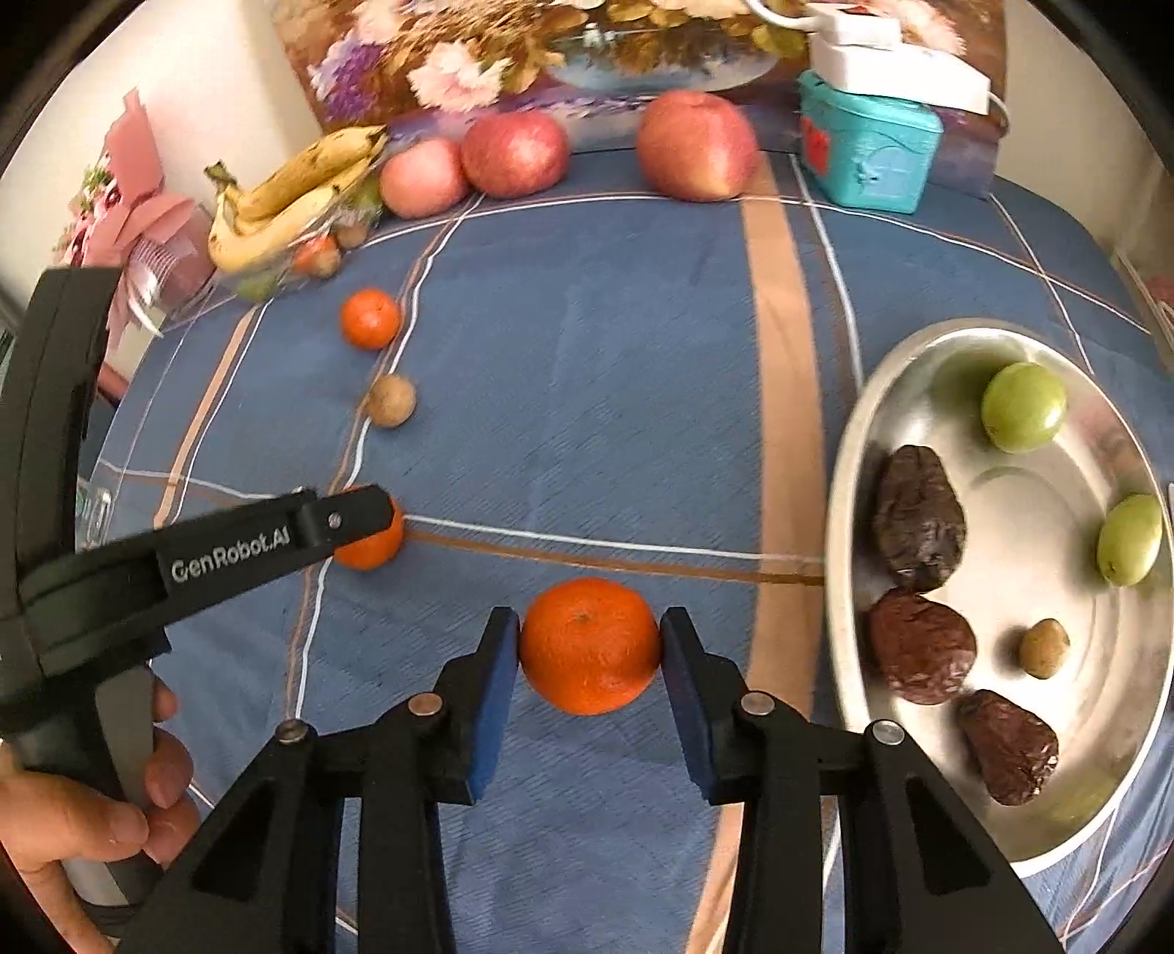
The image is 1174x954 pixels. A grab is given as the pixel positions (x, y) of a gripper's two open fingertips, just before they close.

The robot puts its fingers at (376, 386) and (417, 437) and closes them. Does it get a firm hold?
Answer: Yes

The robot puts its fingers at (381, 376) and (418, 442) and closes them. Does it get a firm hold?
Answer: Yes

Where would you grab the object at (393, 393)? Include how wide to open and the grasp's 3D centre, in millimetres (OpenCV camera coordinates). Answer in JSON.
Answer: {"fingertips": [[346, 418], [456, 392]], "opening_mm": 69, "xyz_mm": [-95, -49, 208]}

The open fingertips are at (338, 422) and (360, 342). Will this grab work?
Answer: No

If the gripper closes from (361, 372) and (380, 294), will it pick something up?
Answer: Yes

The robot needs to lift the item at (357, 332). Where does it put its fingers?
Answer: [[342, 360], [412, 296]]

